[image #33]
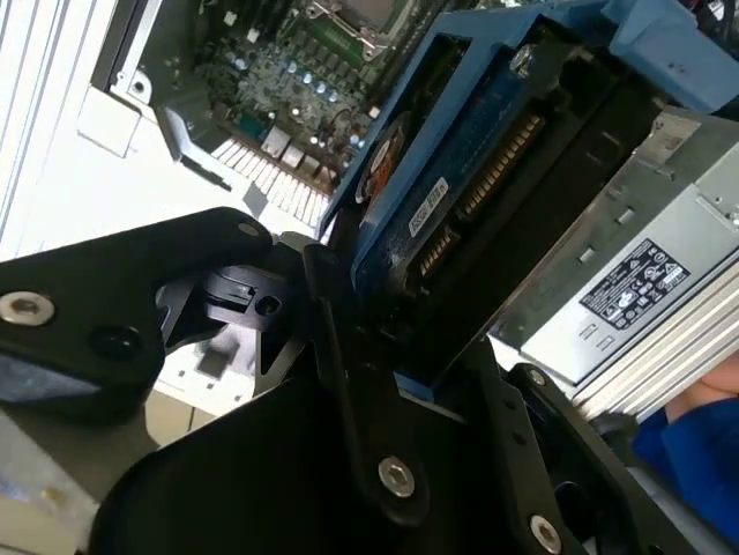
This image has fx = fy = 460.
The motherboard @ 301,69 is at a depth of 40.6 centimetres.
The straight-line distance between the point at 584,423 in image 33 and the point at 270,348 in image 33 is 7.9 centimetres.
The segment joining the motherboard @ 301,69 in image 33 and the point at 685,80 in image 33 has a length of 37.8 centimetres.
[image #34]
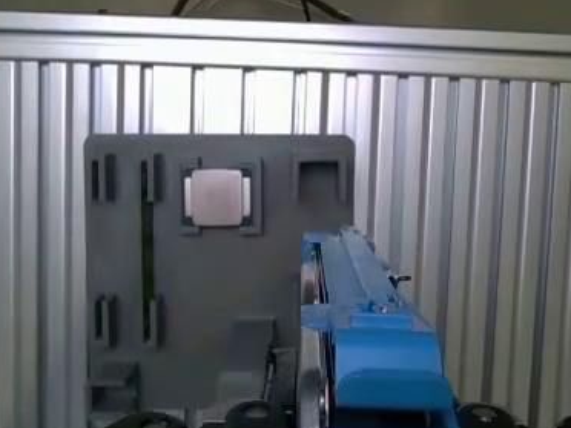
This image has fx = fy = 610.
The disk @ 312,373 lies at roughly 12.6 centimetres from the camera.
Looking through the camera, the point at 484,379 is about 48.7 centimetres away.
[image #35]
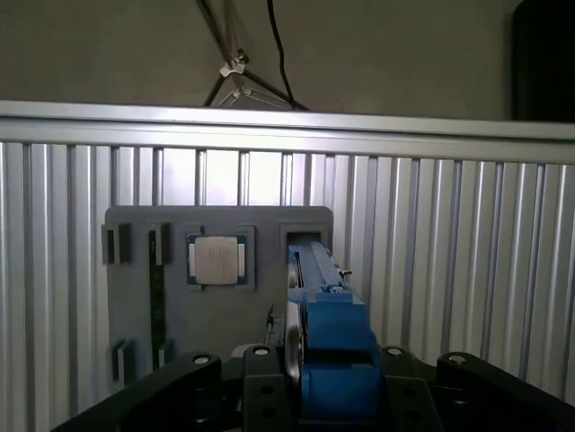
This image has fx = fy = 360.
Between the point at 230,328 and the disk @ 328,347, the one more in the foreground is the disk @ 328,347.
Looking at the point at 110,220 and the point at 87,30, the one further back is the point at 87,30.
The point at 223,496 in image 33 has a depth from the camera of 6.0 centimetres.
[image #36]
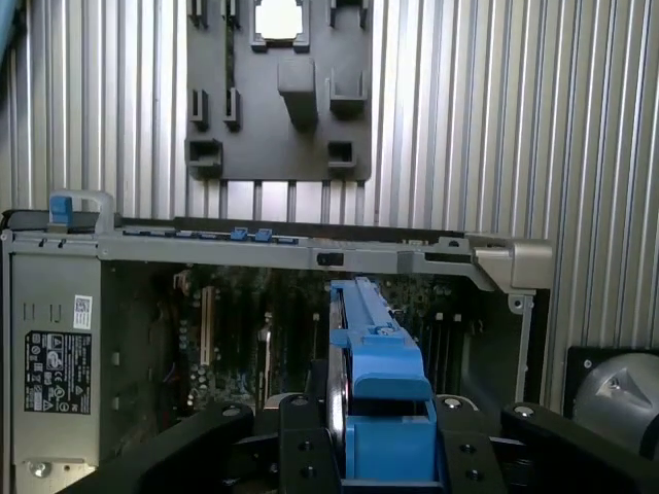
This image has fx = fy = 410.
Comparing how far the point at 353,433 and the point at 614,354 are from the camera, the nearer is the point at 353,433.
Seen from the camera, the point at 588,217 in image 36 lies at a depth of 48.4 centimetres.
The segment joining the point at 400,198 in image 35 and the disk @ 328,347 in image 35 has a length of 25.6 centimetres.
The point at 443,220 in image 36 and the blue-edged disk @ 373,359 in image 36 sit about 39.2 centimetres from each other.
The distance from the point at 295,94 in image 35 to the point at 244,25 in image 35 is 26.9 centimetres.
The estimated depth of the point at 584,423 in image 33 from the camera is 11.0 centimetres.
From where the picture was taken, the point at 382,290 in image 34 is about 14.8 centimetres away.
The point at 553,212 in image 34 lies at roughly 47.8 centimetres from the camera.
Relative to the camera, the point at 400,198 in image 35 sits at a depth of 33.6 centimetres.
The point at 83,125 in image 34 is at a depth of 47.3 centimetres.
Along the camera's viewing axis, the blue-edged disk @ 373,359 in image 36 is 11.0 centimetres out.
